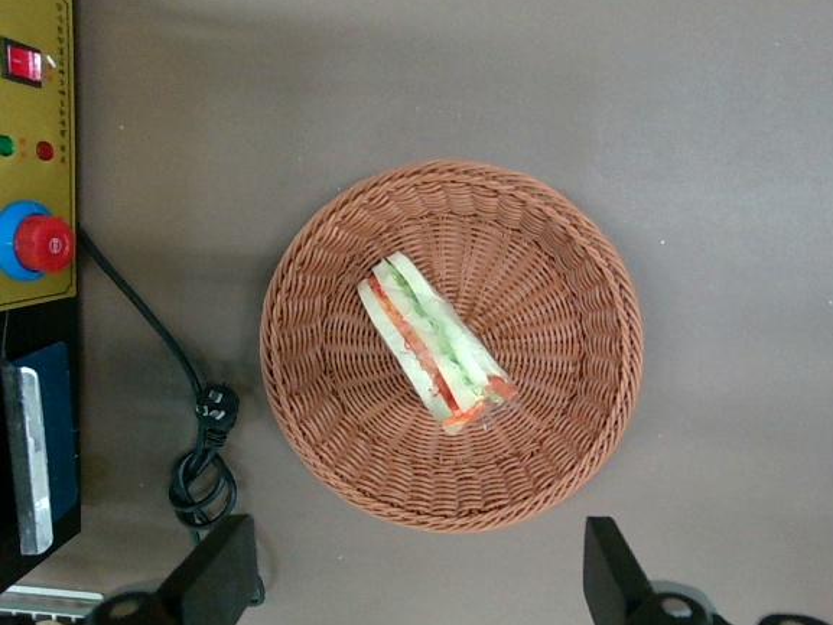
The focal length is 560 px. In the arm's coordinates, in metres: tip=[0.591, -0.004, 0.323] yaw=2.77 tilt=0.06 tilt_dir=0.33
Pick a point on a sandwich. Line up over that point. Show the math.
Sandwich: at (459, 381)
Where the gripper would land: (460, 358)
Offset right in the picture ≈ 0.000 m
Offset up in the picture ≈ -0.013 m
Picture right, in the arm's axes = (cos(yaw), sin(yaw)) = (cos(2.77), sin(2.77)) = (-0.932, 0.363)
Picture up, in the arm's axes = (-sin(yaw), cos(yaw)) = (-0.363, -0.932)
Move = offset right × picture right + offset up × picture up = 0.000 × (-0.932, 0.363) + (-0.013) × (-0.363, -0.932) = (0.005, 0.012) m
Goal = tip + move = (0.591, -0.004) + (0.005, 0.012) = (0.596, 0.008) m
Length of the move = √(0.005² + 0.012²) = 0.013 m
Lined up before moving (within 0.02 m)? 0.013 < 0.02, so yes
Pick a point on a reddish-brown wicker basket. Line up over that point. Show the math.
Reddish-brown wicker basket: at (530, 273)
Where the gripper would land: (460, 358)
Offset right in the picture ≈ 0.052 m
Offset up in the picture ≈ 0.049 m
Picture right, in the arm's axes = (cos(yaw), sin(yaw)) = (cos(2.77), sin(2.77)) = (-0.932, 0.363)
Picture up, in the arm's axes = (-sin(yaw), cos(yaw)) = (-0.363, -0.932)
Move = offset right × picture right + offset up × picture up = 0.052 × (-0.932, 0.363) + 0.049 × (-0.363, -0.932) = (-0.066, -0.027) m
Goal = tip + move = (0.591, -0.004) + (-0.066, -0.027) = (0.525, -0.031) m
Length of the move = √((-0.066)² + (-0.027)²) = 0.071 m
Lined up before moving (within 0.02 m)? 0.071 ≥ 0.02, so no
